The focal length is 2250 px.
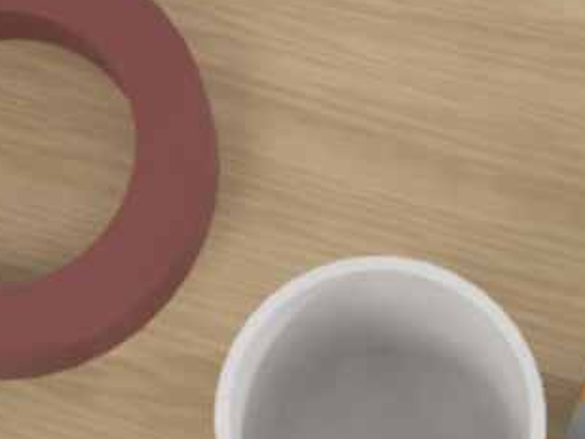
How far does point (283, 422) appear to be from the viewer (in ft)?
1.918

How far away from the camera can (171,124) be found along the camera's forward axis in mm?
586

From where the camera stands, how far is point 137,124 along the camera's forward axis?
58.6 cm

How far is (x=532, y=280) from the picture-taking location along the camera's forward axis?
0.594 metres

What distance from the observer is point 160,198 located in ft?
1.905

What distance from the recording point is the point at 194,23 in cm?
61.8

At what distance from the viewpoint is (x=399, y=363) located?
587mm

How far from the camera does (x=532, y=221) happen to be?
59.8 centimetres
